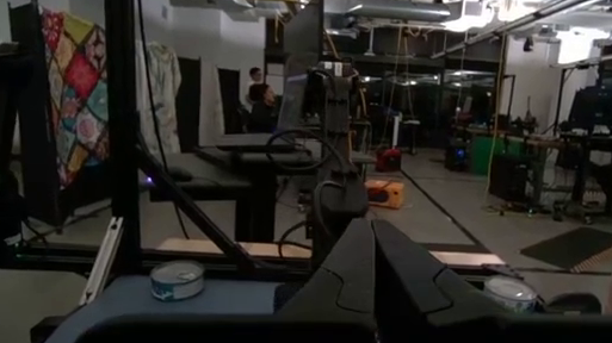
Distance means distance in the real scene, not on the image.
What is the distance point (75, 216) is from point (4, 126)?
3.144 metres

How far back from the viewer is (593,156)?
4046 mm

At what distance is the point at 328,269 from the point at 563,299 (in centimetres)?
69.6

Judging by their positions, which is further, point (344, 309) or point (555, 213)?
point (555, 213)

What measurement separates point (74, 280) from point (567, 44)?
230.29 inches

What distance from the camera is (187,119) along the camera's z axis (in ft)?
17.019

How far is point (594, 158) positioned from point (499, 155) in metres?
0.989

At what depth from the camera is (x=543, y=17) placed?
4024mm

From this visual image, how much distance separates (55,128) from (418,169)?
172.55 inches

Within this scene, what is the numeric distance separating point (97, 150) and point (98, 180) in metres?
0.272

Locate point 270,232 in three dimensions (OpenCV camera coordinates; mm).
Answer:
(-111, 196, 1263)

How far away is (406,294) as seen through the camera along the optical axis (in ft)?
0.232

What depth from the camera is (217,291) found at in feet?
2.187

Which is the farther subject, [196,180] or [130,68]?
[196,180]

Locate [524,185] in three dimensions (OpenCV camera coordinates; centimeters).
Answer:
(252.9, 16.0, 432.3)

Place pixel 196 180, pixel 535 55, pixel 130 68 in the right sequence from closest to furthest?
pixel 130 68 < pixel 196 180 < pixel 535 55

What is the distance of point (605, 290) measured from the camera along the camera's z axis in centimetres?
241.2

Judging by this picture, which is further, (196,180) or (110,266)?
(196,180)

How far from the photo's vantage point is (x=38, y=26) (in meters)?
3.058

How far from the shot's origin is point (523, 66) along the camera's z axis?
5.016m

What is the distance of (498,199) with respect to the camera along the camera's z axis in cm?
451.8

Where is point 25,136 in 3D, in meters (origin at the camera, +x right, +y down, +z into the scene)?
(-2.157, -0.272, 3.166)

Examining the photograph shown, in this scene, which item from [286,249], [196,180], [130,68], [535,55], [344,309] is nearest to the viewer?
[344,309]
